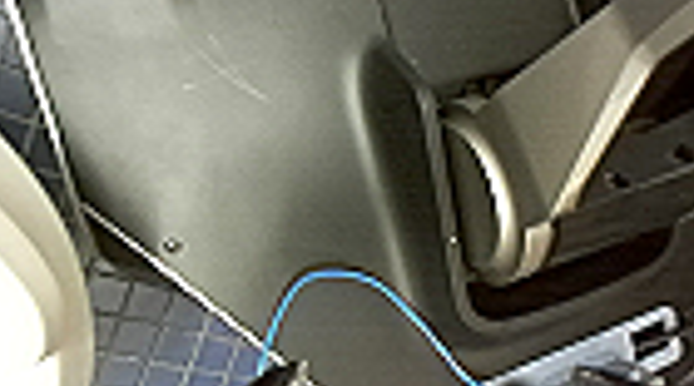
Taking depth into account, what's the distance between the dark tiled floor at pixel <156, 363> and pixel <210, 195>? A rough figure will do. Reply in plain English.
Just about 37cm.
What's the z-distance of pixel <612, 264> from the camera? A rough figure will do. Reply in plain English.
It's about 36cm away.
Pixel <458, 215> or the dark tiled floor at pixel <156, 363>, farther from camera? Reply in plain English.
My answer is the dark tiled floor at pixel <156, 363>.
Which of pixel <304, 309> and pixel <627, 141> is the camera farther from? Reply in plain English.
Pixel <304, 309> is the farther one.
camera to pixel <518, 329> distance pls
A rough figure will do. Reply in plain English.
I'd estimate 32cm.
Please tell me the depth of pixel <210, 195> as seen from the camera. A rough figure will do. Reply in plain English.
I'd estimate 30cm.
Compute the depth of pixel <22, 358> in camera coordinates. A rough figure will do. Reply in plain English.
Its depth is about 17cm.
